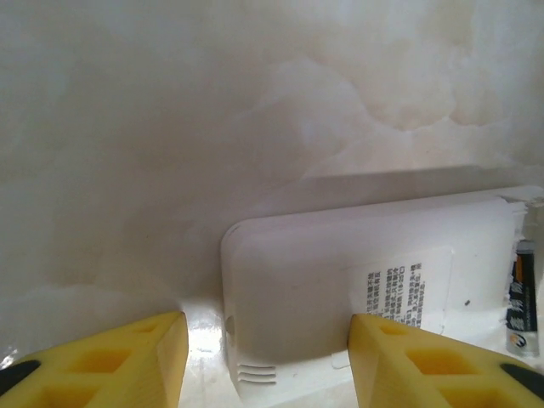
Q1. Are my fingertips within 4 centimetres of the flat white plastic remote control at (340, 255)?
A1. yes

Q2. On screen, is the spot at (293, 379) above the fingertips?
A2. no

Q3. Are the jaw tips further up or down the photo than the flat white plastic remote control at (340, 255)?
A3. down

